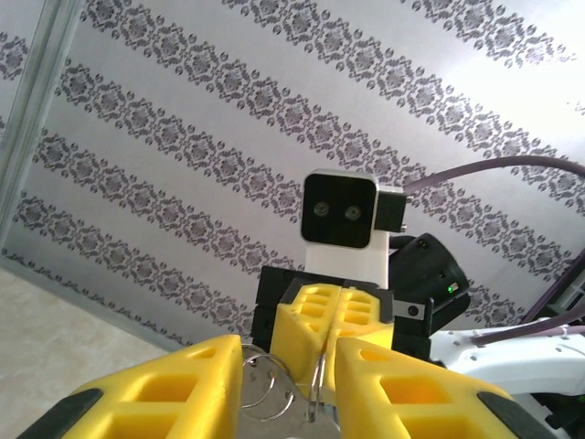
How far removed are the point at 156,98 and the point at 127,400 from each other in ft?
2.13

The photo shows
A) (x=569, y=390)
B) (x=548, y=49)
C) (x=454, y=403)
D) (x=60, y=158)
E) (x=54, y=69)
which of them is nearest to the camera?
(x=454, y=403)

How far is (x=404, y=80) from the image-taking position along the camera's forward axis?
0.60 metres

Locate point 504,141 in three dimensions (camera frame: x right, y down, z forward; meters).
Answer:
(0.376, -0.140, 0.616)

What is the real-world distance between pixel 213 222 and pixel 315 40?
1.199 feet

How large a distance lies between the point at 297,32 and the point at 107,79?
339 millimetres

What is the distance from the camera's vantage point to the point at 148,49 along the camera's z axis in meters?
0.61

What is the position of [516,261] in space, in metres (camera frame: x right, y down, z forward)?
(0.437, 0.073, 0.675)

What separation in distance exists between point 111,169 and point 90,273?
222mm

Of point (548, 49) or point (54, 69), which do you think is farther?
point (54, 69)

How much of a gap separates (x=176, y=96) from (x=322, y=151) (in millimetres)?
272

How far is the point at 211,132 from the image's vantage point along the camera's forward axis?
639mm

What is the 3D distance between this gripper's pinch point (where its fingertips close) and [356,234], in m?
0.12

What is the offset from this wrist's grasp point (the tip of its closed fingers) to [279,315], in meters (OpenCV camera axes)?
(-0.004, 0.006, 0.062)

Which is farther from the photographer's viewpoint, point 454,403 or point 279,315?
point 279,315

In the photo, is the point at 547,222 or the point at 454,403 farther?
the point at 547,222

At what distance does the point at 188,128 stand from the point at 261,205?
0.19m

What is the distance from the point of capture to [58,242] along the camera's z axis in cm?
71.2

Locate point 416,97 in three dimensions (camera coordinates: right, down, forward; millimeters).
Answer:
(220, -211, 604)

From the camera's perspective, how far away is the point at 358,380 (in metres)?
0.07

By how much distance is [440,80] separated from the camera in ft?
1.95

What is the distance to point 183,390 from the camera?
0.07 m

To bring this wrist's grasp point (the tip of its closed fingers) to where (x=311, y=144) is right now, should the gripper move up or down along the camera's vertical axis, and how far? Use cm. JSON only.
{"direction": "up", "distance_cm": 17.2}

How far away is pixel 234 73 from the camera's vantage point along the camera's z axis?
610 millimetres

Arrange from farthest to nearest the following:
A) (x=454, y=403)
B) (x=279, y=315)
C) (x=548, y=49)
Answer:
(x=548, y=49)
(x=279, y=315)
(x=454, y=403)

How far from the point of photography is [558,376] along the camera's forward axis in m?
0.33

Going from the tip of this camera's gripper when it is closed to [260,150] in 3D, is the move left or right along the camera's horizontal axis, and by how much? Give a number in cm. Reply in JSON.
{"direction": "left", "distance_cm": 4.8}
